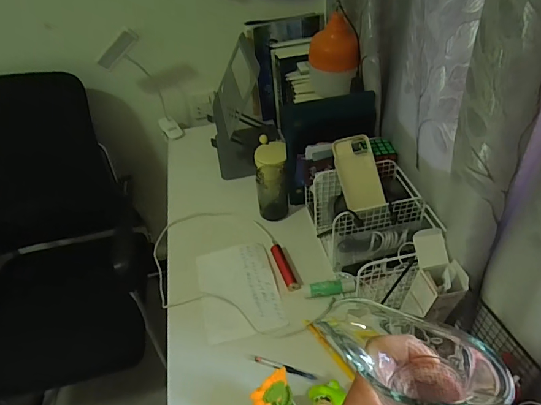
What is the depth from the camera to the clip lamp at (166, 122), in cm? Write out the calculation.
Opposite edges: (105, 50), (184, 134)
Actual size across the view ≈ 32.8 cm
Size in pixels = √((184 − 105)² + (134 − 50)²) = 115 px
Focal length ≈ 390 px
Depth = focal length × actual size ÷ size in pixels = 390 × 32.8 ÷ 115 = 111.2 cm
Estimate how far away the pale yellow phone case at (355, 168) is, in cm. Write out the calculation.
Opposite edges: (347, 137), (367, 210)
Actual size across the view ≈ 14.6 cm
Size in pixels = √((367 − 347)² + (210 − 137)²) = 76 px
Depth = focal length × actual size ÷ size in pixels = 390 × 14.6 ÷ 76 = 74.9 cm
